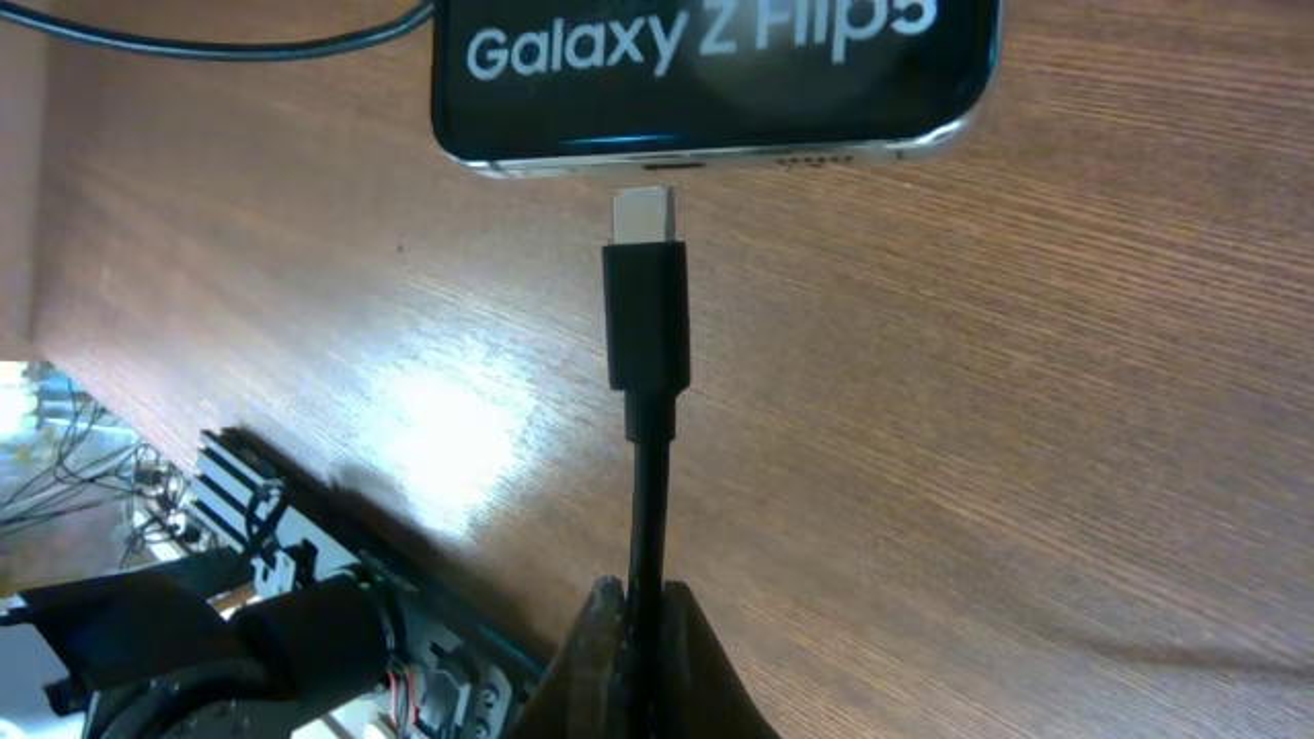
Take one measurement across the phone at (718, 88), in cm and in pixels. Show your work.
Actual span: about 6.4 cm
Opposite edges: (434, 88), (986, 88)
Span in pixels = 986 - 434 = 552 px
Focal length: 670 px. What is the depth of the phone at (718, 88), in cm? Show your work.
Distance = focal length * actual span / span in pixels = 670 * 6.4 / 552 = 7.8 cm
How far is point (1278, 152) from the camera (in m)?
0.19
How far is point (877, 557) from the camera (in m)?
0.25
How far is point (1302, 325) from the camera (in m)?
0.19
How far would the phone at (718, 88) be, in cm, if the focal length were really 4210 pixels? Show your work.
Distance = focal length * actual span / span in pixels = 4210 * 6.4 / 552 = 48.8 cm
